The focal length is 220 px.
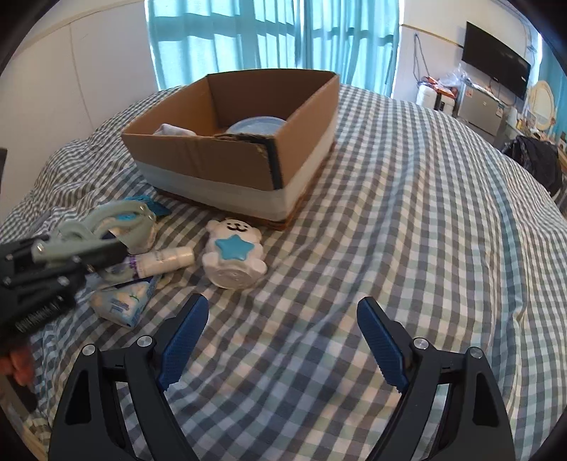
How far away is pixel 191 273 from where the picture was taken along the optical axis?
0.648 ft

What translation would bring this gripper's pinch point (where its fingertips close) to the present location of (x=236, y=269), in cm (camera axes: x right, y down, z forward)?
(-3.6, -1.3, 3.3)

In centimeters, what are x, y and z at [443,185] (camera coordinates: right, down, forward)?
(20.1, -6.6, 21.5)

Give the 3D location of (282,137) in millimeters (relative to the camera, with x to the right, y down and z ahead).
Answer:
(0, -70, 141)

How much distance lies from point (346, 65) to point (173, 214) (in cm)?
223.4

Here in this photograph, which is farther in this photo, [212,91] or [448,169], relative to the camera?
[212,91]

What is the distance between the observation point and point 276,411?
0.327 ft

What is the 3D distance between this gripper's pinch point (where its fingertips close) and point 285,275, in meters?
0.05

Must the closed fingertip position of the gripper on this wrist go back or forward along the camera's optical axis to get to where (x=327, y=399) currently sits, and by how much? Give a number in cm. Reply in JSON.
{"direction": "back", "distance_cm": 2.3}

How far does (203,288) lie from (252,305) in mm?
53

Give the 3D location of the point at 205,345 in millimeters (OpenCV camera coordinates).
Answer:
(-61, 84, 148)

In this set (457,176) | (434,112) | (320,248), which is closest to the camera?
(320,248)

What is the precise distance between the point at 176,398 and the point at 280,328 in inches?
3.83

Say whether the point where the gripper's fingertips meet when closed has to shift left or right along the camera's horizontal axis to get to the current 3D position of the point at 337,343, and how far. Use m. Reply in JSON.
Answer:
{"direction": "right", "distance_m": 0.035}

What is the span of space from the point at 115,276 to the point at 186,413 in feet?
0.41

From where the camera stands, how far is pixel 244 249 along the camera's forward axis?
0.17 meters

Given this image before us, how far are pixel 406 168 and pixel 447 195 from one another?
64mm

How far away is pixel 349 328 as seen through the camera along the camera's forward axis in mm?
134

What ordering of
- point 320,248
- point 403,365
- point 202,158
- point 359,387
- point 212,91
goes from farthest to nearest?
point 212,91 > point 320,248 > point 202,158 > point 359,387 > point 403,365

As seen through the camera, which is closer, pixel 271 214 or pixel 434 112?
pixel 271 214

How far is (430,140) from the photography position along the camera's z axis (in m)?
0.27

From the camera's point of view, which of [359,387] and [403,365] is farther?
[359,387]

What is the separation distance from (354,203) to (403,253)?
0.08m

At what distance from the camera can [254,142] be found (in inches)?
5.33

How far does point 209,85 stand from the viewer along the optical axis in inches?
11.19

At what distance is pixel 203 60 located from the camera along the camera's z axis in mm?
814

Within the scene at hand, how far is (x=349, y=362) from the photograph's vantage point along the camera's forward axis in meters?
0.12
